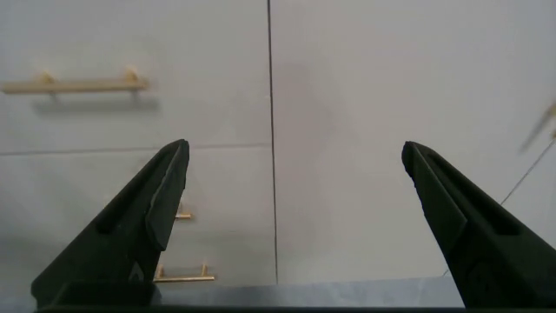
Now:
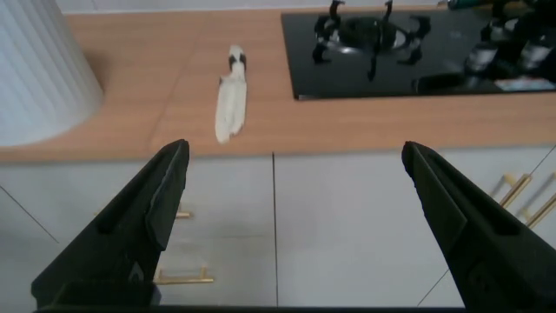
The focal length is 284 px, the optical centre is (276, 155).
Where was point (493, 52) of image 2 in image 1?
out of view
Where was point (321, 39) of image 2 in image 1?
out of view
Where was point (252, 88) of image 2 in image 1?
out of view
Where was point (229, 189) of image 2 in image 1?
[192, 59]
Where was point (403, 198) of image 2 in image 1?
[447, 96]
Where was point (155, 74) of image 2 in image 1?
out of view
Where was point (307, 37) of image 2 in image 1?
out of view
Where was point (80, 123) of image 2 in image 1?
out of view
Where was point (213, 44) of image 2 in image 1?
out of view
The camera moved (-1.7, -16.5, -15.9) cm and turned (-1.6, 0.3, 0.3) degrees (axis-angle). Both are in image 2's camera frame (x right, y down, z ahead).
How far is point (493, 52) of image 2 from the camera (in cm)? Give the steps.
Match in image 1: out of view, so can't triangulate
Depth ~ 48.3 cm
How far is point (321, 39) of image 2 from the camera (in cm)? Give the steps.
Match in image 1: out of view, so can't triangulate
Depth ~ 56.8 cm
